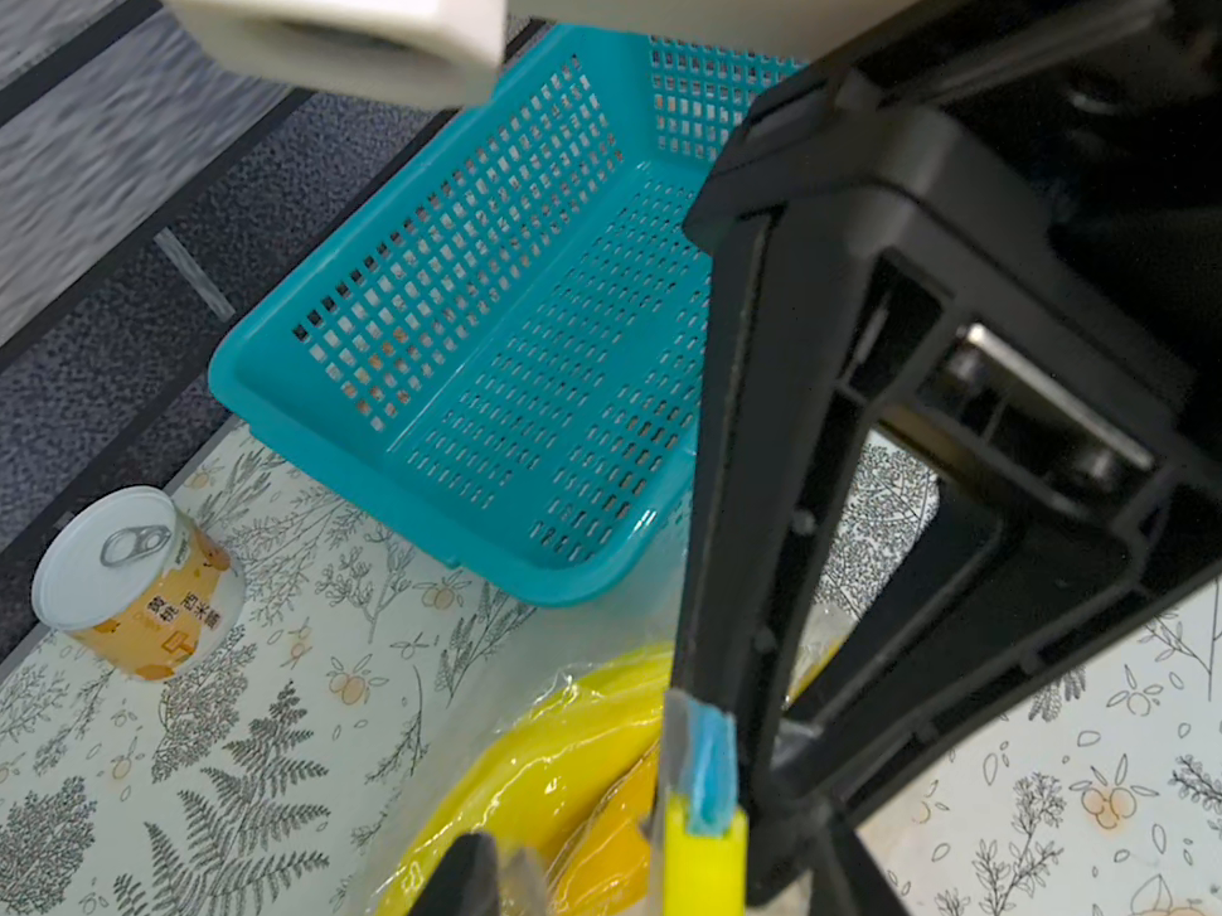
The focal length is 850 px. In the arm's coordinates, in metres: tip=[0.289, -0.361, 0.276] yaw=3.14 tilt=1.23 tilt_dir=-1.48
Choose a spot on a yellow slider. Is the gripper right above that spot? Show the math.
Yellow slider: at (699, 883)
Going straight down, the gripper lands at: (647, 875)
Error right in the picture ≈ 0.006 m
Error up in the picture ≈ -0.001 m
Picture right, in the arm's axes = (cos(yaw), sin(yaw)) = (cos(3.14), sin(3.14)) = (-1.000, 0.002)
Picture up, in the arm's axes = (-sin(yaw), cos(yaw)) = (-0.002, -1.000)
Move = error right × picture right + error up × picture up = 0.006 × (-1.000, 0.002) + (-0.001) × (-0.002, -1.000) = (-0.006, 0.001) m
Target = tip + move = (0.289, -0.361) + (-0.006, 0.001) = (0.283, -0.360) m
Length of the move = √((-0.006)² + 0.001²) = 0.006 m
Lined up (within 0.02 m)? 0.006 < 0.02, so yes
